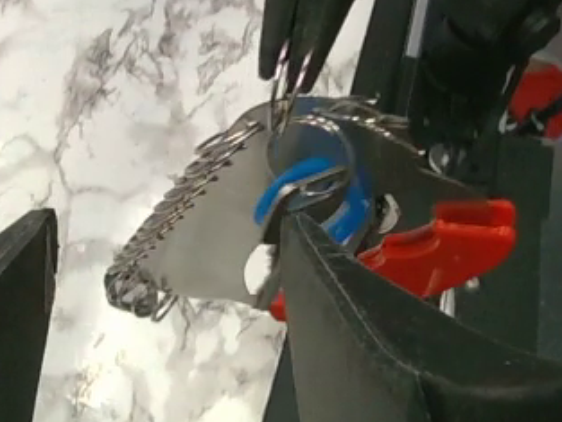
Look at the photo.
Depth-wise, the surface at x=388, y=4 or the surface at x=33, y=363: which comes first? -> the surface at x=33, y=363
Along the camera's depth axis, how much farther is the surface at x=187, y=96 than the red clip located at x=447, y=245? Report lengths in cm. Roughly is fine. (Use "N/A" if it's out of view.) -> 36 centimetres
